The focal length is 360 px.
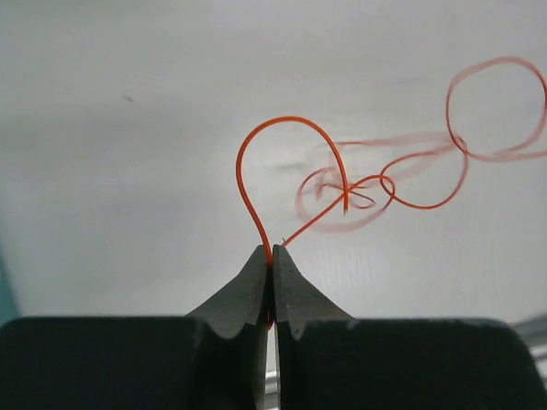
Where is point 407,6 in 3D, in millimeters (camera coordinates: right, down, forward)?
(117, -175, 320)

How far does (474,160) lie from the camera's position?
34.1cm

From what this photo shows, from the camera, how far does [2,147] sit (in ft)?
0.93

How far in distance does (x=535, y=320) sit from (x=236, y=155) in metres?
0.36

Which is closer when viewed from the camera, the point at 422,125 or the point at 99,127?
the point at 99,127

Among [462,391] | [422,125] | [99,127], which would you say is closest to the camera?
[462,391]

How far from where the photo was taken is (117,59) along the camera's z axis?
28.9 cm

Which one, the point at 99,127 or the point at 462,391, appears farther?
the point at 99,127

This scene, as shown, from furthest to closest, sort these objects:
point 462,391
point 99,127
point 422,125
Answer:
point 422,125, point 99,127, point 462,391

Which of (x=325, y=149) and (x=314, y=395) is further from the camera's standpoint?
(x=325, y=149)

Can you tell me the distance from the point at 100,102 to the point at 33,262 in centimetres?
14.8

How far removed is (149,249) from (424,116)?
27.6 cm

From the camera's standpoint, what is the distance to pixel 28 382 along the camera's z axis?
0.098 feet

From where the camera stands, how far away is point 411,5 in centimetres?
32.1

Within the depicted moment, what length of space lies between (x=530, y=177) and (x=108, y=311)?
1.369ft

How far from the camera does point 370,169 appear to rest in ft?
1.08

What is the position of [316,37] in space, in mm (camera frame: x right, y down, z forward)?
(35, -144, 311)

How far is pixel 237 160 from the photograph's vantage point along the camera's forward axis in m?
0.31

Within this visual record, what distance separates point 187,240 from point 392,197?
192 millimetres

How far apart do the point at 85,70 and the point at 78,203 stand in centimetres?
10.8

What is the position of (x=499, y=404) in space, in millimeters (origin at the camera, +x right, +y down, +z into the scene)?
(18, 16, 29)

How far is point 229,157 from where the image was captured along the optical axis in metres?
0.31

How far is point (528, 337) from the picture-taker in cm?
38.4
